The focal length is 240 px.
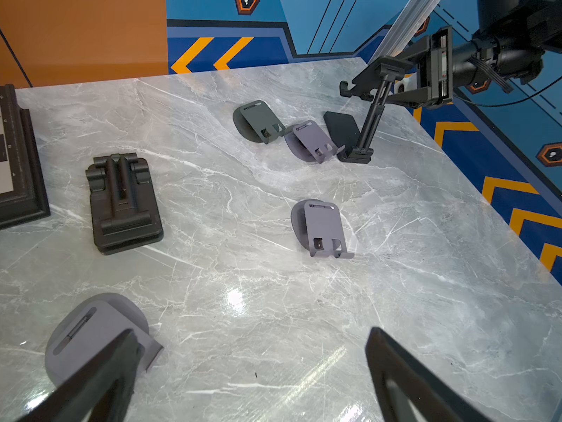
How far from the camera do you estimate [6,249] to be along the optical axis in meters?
0.209

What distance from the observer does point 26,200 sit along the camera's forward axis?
0.664ft

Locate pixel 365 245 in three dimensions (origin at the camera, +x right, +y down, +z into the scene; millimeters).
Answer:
(126, 49, 382)

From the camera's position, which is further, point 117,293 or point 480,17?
point 480,17

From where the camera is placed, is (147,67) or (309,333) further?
(147,67)

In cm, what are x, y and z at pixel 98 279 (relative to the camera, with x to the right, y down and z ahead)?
(-19.4, 6.8, 23.0)

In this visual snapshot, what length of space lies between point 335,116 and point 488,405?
1.526ft

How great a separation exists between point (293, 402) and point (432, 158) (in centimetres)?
52.5

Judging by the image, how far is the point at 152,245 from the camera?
0.264 metres

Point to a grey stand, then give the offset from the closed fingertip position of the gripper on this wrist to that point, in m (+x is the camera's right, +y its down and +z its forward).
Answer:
[88, 336], offset (-0.160, 0.055, 0.097)

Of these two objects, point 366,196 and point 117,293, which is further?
point 366,196

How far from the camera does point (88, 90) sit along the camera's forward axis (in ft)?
1.050

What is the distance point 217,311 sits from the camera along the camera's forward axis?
0.262m

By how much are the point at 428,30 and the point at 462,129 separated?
0.235 metres

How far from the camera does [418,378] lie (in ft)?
0.254

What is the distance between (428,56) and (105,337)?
1.729 feet

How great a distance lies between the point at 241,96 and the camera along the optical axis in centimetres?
43.1

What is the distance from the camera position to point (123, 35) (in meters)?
0.320
